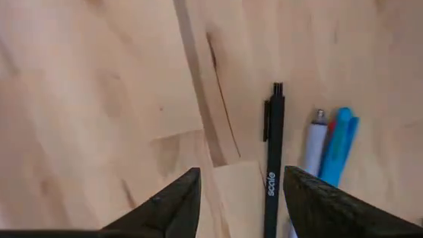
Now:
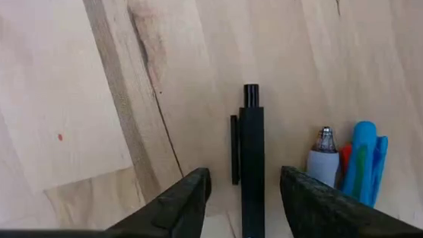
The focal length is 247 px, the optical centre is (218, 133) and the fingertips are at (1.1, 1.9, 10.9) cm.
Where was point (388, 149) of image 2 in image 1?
[358, 124]
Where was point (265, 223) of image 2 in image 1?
[281, 165]
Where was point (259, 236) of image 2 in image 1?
[277, 172]
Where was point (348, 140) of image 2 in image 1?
[333, 117]
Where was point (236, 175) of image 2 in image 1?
[265, 136]
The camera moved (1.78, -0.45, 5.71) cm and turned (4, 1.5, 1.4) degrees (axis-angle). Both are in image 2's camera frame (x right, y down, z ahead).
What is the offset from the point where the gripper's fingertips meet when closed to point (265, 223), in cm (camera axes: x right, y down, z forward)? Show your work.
In image 1: (281, 165)
Lens distortion: small
Corrected for the turn = (281, 165) rotated by (-4, -1.5, -1.4) degrees = (276, 181)
Disparity in y = 181 − 223 = -42 px
Pixels from centre = 181 − 133 = 48 px
Depth = (focal length × move down − pixels from centre × move ahead) / disparity = (247 × (-0.45) − 48 × 5.71) / (-42) = (-111.15 − 274.08) / (-42) = -385.23 / (-42) = 9.2 cm
Right of the camera = (x − centre x) × depth / focal length = (265 − 218) × 9.2 / 247 = 1.8 cm
Down from the camera = (y − centre y) × depth / focal length = (223 − 133) × 9.2 / 247 = 3.4 cm
Offset = (right, down, depth) − fingertips = (1.8, 3.4, 9.2) − (1.1, 1.9, 10.9) = (0.7, 1.5, -1.7) cm
Between the fingers? yes
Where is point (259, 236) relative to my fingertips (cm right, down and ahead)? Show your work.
In image 1: (277, 172)
Lens distortion: small
Corrected for the turn = (277, 172) rotated by (-4, -1.5, -1.4) degrees = (272, 188)
Disparity in y = 188 − 236 = -48 px
Pixels from centre = 188 − 133 = 55 px
Depth = (focal length × move down − pixels from centre × move ahead) / disparity = (247 × (-0.45) − 55 × 5.71) / (-48) = (-111.15 − 314.05) / (-48) = -425.2 / (-48) = 8.9 cm
Right of the camera = (x − centre x) × depth / focal length = (259 − 218) × 8.9 / 247 = 1.5 cm
Down from the camera = (y − centre y) × depth / focal length = (236 − 133) × 8.9 / 247 = 3.7 cm
Offset = (right, down, depth) − fingertips = (1.5, 3.7, 8.9) − (1.1, 1.9, 10.9) = (0.4, 1.8, -2.0) cm
Between the fingers? maybe
